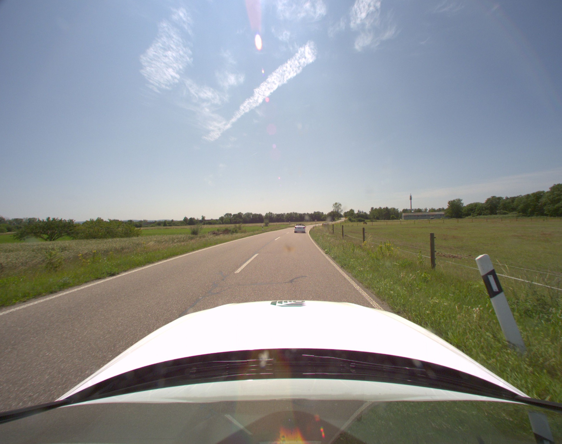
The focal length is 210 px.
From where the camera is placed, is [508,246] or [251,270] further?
[508,246]

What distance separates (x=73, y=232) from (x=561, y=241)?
5901 centimetres

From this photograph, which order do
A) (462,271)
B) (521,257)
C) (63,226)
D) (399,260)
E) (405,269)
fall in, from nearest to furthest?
1. (405,269)
2. (399,260)
3. (462,271)
4. (521,257)
5. (63,226)

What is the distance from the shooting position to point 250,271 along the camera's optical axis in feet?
21.6

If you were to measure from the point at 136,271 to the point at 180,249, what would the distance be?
3.99 metres

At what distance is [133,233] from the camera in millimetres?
34517

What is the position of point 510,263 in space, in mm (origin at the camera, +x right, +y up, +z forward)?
(11035, -2069, 10273)

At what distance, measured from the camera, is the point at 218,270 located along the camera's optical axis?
21.8ft

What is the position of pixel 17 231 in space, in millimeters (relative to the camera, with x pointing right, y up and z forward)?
(-37931, -1565, 29841)

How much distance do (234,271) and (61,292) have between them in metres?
3.86

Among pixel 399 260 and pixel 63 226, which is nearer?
pixel 399 260

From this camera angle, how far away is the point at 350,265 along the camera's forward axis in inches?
257

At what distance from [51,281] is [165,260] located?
132 inches

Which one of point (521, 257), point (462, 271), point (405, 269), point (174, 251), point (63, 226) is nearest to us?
point (405, 269)

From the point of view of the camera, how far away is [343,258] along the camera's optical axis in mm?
7643

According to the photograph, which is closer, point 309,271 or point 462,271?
point 309,271

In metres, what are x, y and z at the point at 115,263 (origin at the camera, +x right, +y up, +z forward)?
(-5.57, -1.39, 6.90)

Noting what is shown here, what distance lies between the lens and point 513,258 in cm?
1172

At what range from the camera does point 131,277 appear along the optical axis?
589cm

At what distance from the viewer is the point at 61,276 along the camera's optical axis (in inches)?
223

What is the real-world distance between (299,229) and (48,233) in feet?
120

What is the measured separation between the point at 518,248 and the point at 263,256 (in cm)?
1944

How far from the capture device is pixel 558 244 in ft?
57.6
